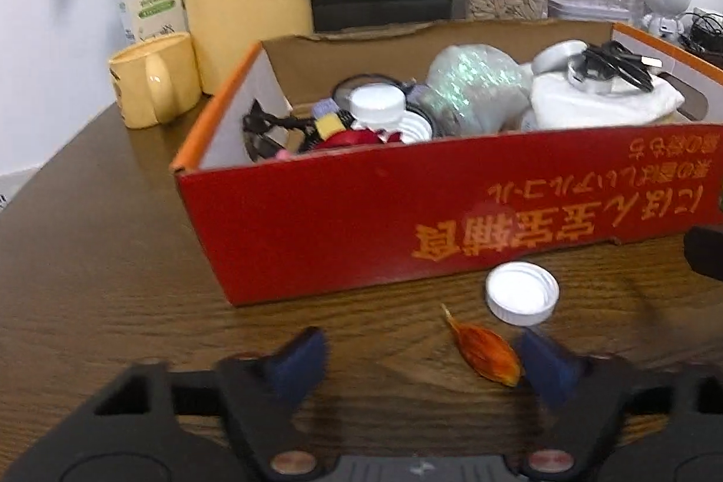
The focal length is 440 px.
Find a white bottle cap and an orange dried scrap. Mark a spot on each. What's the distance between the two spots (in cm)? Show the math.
White bottle cap: pixel (520, 290), depth ≈ 17.8 cm
Orange dried scrap: pixel (490, 357), depth ≈ 15.0 cm
Offset in the image plane ≈ 2.5 cm
Depth offset = 17.8 − 15.0 = 2.8 cm
Distance = √(offset in the image plane² + depth offset²) = √(2.5² + 2.8²) = 3.8 cm
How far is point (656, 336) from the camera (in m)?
0.165
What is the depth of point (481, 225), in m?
0.179
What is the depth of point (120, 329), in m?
0.172
